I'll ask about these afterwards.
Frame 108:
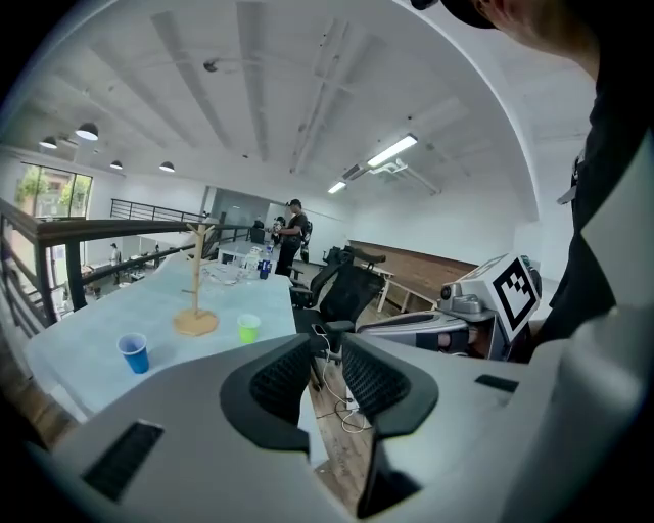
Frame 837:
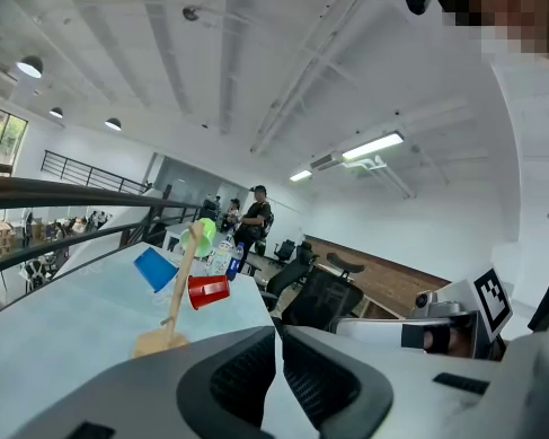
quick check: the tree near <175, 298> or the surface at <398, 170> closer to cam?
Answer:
tree near <175, 298>
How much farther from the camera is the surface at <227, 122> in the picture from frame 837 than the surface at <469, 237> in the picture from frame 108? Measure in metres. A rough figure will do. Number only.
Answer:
2.7
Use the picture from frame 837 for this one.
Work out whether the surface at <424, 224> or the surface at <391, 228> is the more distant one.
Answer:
surface at <391, 228>
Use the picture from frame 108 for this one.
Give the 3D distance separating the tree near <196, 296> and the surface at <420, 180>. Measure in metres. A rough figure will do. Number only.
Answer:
3.7
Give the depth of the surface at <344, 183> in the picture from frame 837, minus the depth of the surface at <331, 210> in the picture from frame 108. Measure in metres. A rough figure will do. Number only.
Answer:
-1.1
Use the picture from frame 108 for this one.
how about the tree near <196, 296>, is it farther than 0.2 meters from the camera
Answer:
yes
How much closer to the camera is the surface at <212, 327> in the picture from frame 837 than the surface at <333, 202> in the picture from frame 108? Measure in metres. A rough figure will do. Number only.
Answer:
5.5
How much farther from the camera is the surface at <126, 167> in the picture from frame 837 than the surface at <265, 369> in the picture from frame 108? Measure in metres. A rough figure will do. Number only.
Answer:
4.6
